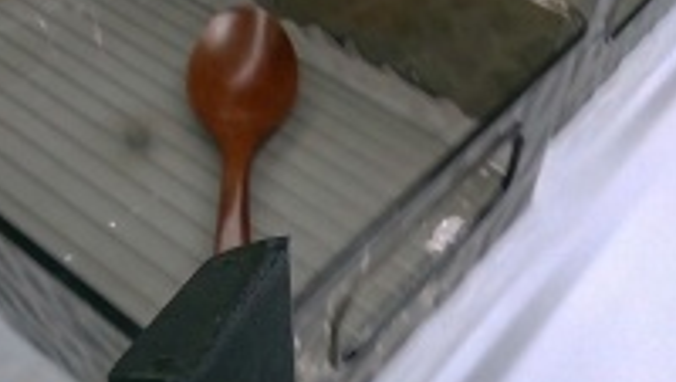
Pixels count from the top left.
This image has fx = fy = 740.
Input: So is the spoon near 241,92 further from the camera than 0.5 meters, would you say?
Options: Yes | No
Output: No
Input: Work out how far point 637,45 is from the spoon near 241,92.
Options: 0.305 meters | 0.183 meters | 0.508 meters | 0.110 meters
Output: 0.183 meters
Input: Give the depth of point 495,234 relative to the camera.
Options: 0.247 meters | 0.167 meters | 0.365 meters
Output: 0.247 meters
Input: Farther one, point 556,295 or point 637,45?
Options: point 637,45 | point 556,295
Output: point 637,45
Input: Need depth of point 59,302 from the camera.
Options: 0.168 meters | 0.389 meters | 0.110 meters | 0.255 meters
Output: 0.168 meters
